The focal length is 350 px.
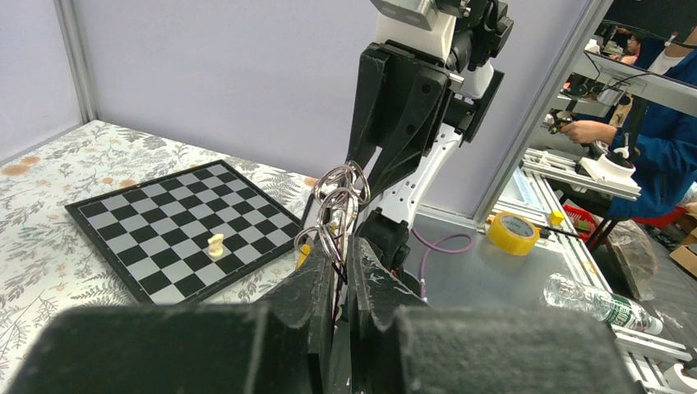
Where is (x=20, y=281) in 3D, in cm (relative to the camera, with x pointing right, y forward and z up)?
(-48.1, 51.0, -11.7)

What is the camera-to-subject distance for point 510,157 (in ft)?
2.581

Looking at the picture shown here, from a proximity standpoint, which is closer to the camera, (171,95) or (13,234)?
(13,234)

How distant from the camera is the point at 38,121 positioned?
0.782 m

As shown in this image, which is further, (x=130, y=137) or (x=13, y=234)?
(x=130, y=137)

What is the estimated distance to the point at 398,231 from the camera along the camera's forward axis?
55.0 cm

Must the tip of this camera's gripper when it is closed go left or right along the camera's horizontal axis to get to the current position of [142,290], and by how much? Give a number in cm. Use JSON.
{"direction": "left", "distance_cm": 30.4}

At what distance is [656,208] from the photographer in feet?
4.103

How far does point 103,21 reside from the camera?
78.0 cm

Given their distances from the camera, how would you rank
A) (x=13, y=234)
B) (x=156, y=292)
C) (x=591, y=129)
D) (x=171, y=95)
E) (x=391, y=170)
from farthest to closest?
(x=591, y=129)
(x=171, y=95)
(x=13, y=234)
(x=156, y=292)
(x=391, y=170)

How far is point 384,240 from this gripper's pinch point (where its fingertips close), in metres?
0.401

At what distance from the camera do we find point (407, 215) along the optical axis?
0.557 m

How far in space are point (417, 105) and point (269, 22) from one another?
59.3 centimetres

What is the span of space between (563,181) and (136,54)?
1339 millimetres

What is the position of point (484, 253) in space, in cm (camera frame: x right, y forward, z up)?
(30.5, 80.0, -11.9)

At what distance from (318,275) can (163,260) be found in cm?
56.1

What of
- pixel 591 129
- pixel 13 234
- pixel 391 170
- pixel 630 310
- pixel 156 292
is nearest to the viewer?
pixel 391 170

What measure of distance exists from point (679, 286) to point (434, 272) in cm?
257.3

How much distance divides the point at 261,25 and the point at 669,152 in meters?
1.313

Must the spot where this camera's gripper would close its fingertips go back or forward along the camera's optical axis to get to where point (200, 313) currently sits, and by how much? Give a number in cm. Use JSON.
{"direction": "back", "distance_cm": 11.6}

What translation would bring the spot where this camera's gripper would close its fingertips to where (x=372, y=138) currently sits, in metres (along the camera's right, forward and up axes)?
(0.021, 0.148, 0.071)

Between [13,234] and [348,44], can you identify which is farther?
[348,44]

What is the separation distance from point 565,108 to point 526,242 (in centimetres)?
33.3

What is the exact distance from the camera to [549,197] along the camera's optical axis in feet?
3.567

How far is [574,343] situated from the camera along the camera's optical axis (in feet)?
0.103

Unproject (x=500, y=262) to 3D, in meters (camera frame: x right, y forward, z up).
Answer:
(0.335, 0.786, -0.137)

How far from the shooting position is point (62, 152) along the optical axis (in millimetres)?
764
